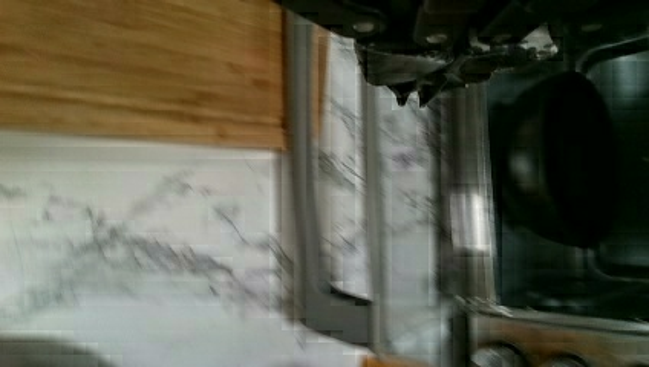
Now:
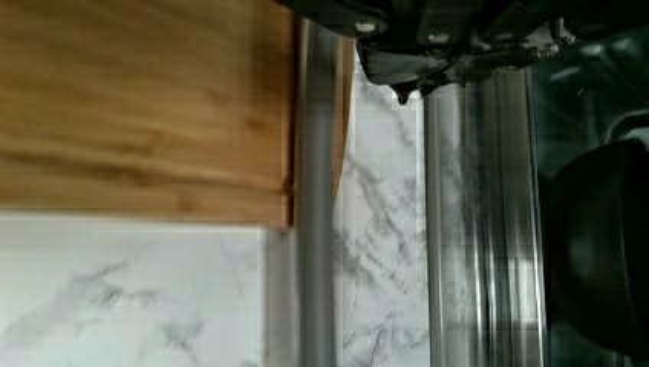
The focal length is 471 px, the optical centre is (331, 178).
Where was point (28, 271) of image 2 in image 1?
[139, 172]
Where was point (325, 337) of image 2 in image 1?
[310, 212]
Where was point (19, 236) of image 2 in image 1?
[132, 153]
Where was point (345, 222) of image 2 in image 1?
[332, 148]
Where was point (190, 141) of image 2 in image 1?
[220, 96]
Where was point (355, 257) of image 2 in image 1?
[341, 172]
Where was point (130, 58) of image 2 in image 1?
[182, 49]
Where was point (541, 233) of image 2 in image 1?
[488, 151]
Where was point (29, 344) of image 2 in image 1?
[143, 212]
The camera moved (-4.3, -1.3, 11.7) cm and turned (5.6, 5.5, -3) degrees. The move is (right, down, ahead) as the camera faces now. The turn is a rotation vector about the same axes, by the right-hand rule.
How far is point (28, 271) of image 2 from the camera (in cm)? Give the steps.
Match in image 1: (139, 172)
Lens distortion: small
Without the rotation = (139, 172) rotated by (-5.6, -5.5, 3) degrees = (83, 207)
Shift in y = 207 − 271 = -64 px
Pixels from centre = 207 − 178 = 29 px
Depth = (focal length × move down − pixels from centre × move ahead) ÷ shift = (471 × (-1.3) − 29 × 11.7) ÷ (-64) = (-612.3 − 339.3) ÷ (-64) = -951.6 ÷ (-64) = 14.9 cm
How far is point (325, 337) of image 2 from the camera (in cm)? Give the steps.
Match in image 1: (310, 212)
Lens distortion: small
Without the rotation = (310, 212) rotated by (-5.6, -5.5, 3) degrees = (261, 257)
Shift in y = 257 − 337 = -80 px
Pixels from centre = 257 − 178 = 79 px
Depth = (focal length × move down − pixels from centre × move ahead) ÷ shift = (471 × (-1.3) − 79 × 11.7) ÷ (-80) = (-612.3 − 924.3) ÷ (-80) = -1536.6 ÷ (-80) = 19.2 cm
